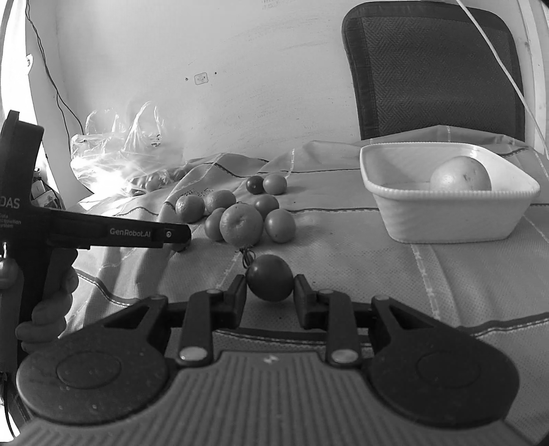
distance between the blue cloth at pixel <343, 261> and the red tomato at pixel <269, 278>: 3.2 inches
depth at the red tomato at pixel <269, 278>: 5.2 inches
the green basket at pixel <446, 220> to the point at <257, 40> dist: 18.1 inches
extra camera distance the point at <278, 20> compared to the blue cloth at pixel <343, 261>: 7.4 inches
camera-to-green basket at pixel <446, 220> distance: 6.2 inches
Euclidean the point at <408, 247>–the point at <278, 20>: 17.9 inches
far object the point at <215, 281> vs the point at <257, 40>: the point at <257, 40>
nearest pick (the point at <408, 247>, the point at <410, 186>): the point at <408, 247>
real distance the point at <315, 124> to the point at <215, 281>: 15.1 inches
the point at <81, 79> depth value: 21.9 inches
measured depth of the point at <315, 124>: 18.5 inches
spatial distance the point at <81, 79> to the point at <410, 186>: 36.2 inches
